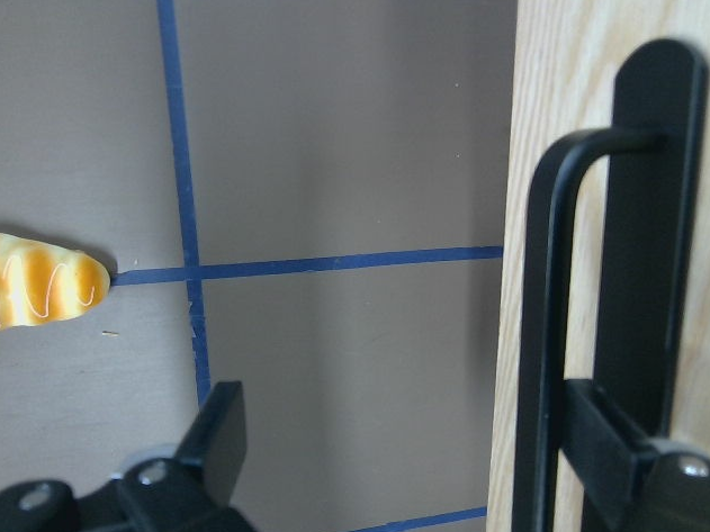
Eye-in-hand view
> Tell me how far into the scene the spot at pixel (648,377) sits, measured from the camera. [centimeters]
14.9 centimeters
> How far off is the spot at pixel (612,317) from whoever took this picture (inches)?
6.3 inches
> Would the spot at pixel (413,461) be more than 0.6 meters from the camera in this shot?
No
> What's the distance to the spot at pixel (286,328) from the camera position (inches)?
15.4 inches
